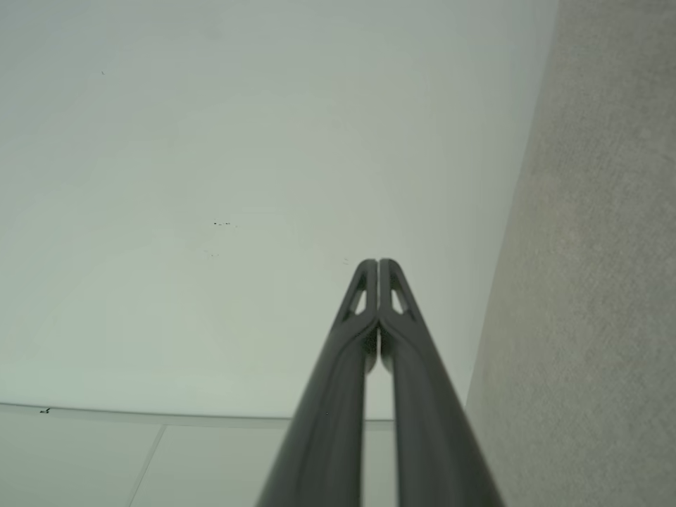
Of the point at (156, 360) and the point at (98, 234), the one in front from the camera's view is the point at (98, 234).
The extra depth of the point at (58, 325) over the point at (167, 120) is 23.3 cm.
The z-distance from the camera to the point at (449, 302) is 66.5 cm.
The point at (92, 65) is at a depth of 52.5 cm.
